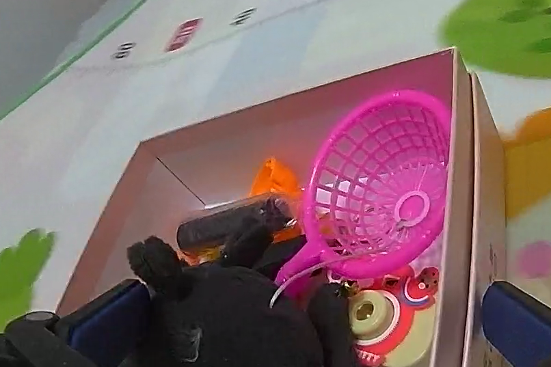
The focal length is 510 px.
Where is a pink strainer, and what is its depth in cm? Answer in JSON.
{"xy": [377, 188], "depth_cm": 19.3}
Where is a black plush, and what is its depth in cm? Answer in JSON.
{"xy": [217, 355], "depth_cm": 12.8}
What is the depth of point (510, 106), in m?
0.249
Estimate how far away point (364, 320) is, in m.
0.176
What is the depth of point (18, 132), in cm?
56.8
